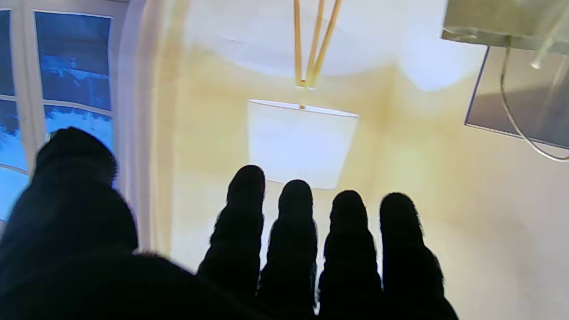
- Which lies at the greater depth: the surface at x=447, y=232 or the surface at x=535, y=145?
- the surface at x=447, y=232
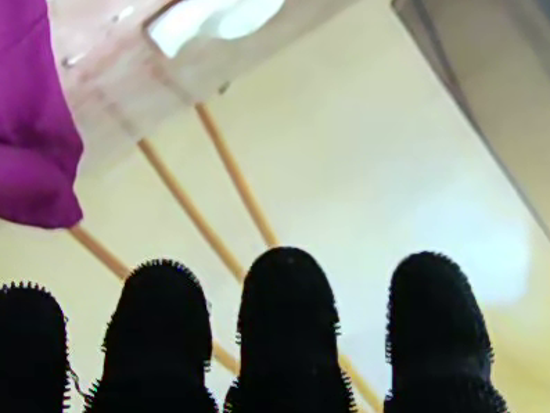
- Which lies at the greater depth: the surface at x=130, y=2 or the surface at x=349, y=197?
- the surface at x=349, y=197
